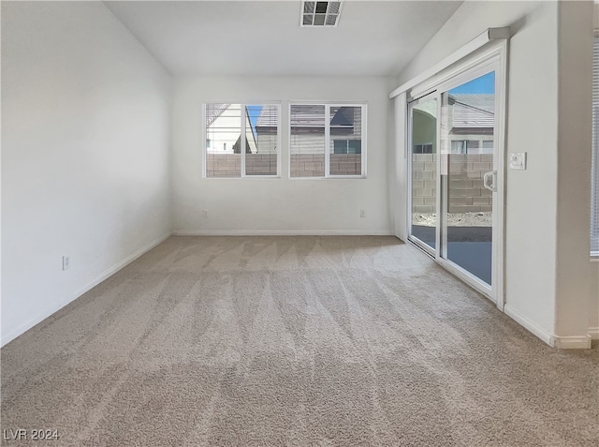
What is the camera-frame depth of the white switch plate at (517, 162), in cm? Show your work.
Edges: (518, 152), (518, 170)
Actual size parallel to the image plane ≈ 12.5 cm
Size in pixels = 170 - 152 = 18 px
Focal length ≈ 420 px
Depth = focal length × actual size / size in pixels = 420 × 12.5 / 18 = 291.7 cm
